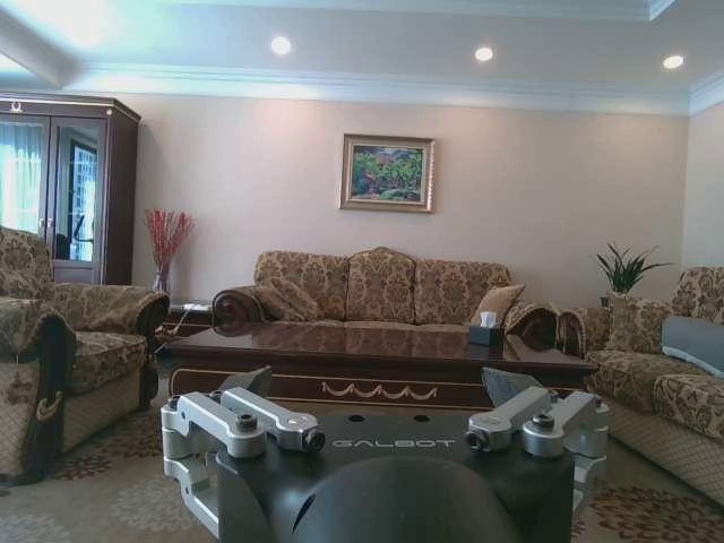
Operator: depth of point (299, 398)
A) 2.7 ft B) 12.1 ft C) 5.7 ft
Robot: C)
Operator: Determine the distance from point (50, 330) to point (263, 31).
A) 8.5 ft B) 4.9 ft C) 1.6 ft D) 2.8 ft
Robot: A)
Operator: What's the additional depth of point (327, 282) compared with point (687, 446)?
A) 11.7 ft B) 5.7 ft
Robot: B)
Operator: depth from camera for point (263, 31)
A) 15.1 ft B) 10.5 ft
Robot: B)
